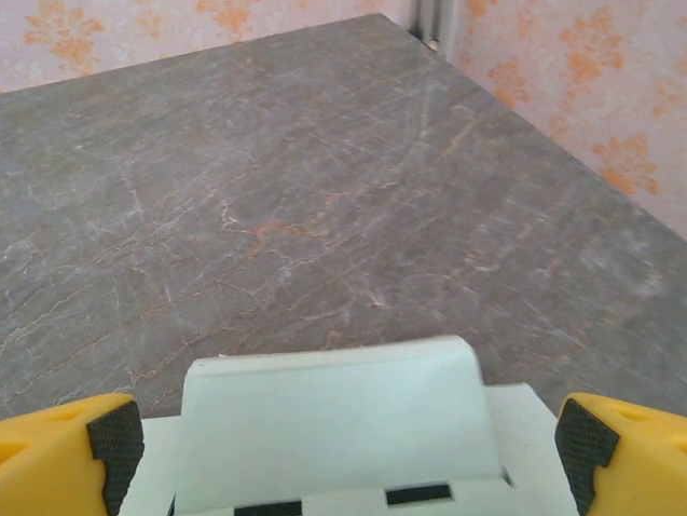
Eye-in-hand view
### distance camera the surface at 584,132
The depth is 0.331 m.

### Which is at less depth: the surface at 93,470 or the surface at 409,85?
It's the surface at 93,470.

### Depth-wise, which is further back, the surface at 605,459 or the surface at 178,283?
That's the surface at 178,283.

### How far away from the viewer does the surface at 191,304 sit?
Estimated at 0.211 m.

